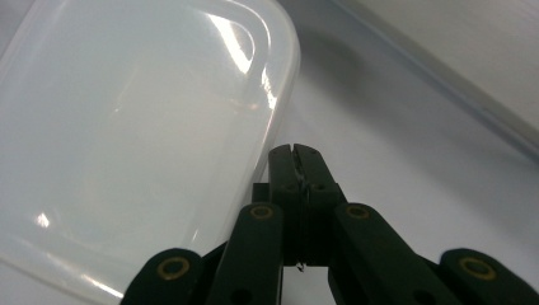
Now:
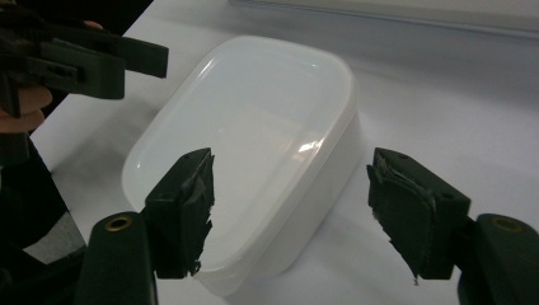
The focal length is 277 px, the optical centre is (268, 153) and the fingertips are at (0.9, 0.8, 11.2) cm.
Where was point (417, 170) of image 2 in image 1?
[191, 259]
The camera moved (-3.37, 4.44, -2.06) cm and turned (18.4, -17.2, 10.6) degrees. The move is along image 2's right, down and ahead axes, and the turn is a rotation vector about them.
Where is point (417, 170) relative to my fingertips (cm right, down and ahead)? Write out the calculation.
In image 1: (191, 259)
Lens distortion: small
Without the rotation = (191, 259) rotated by (-18.4, 17.2, -10.6) degrees = (303, 382)
Disparity in y = 382 - 170 = 212 px
Pixels from centre = 382 - 153 = 229 px
Depth = (focal length * move down - pixels from centre * move ahead) / disparity = (277 * 4.44 - 229 * (-2.06)) / 212 = (1229.88 - (-471.74)) / 212 = 1701.62 / 212 = 8.0 cm
Right of the camera = (x - centre x) * depth / focal length = (417 - 268) * 8.0 / 277 = 4.3 cm
Down from the camera = (y - centre y) * depth / focal length = (170 - 153) * 8.0 / 277 = 0.5 cm
Offset = (right, down, depth) - fingertips = (4.3, 0.5, 8.0) - (0.9, 0.8, 11.2) = (3.4, -0.3, -3.2) cm
Would closing now pinch that exact spot? maybe
